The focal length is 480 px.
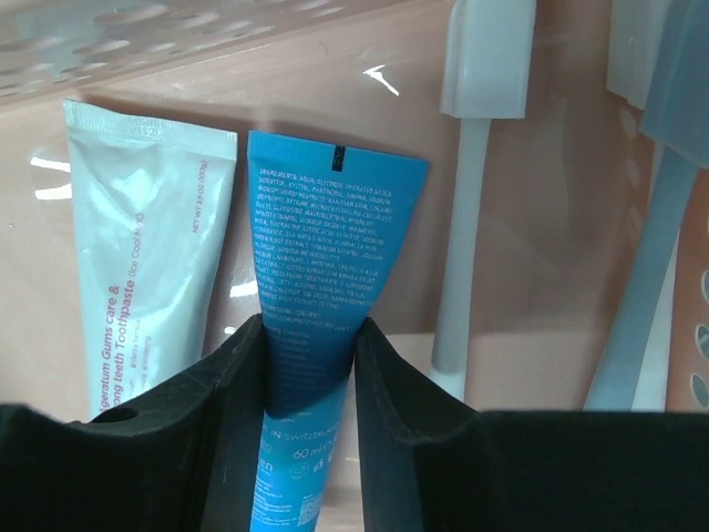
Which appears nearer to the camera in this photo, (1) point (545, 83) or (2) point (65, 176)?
(1) point (545, 83)

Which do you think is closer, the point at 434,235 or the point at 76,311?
the point at 434,235

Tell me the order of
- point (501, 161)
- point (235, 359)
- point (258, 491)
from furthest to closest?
1. point (258, 491)
2. point (501, 161)
3. point (235, 359)

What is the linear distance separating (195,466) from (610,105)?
11.7cm

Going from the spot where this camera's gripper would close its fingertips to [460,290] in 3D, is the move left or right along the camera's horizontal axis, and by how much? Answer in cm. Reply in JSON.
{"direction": "right", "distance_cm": 4.3}

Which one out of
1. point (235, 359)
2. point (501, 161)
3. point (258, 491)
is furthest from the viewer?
point (258, 491)

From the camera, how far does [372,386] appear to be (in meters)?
0.092

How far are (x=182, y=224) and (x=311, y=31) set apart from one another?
0.194 feet

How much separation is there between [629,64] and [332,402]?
0.109 m

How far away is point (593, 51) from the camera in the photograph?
0.111 meters

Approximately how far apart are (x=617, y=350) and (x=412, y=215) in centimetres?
6.3

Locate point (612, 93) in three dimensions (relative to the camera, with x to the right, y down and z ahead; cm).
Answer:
(6.0, -4.0, 11.5)

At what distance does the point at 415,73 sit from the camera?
0.377 ft

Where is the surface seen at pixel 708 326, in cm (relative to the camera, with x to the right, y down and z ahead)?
(8.1, 1.4, 11.4)

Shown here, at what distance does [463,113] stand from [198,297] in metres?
0.086

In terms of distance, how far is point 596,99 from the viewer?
11.5 centimetres

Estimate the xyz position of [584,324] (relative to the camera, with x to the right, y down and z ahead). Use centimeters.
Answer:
(6.5, 1.7, 14.0)

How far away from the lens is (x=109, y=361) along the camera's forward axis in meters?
0.138

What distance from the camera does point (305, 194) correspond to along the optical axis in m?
0.119

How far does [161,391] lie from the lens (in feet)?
0.275

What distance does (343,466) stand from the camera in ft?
0.581

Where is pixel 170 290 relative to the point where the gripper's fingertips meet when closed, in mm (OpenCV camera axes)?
(-38, -11, -16)

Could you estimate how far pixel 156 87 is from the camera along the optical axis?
12.2 cm

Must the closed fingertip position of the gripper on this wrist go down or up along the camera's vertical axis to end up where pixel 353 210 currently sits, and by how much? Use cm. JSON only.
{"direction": "up", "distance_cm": 3.2}

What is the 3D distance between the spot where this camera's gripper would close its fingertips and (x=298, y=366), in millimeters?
20

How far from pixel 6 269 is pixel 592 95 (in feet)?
0.603

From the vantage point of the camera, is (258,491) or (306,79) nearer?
(306,79)
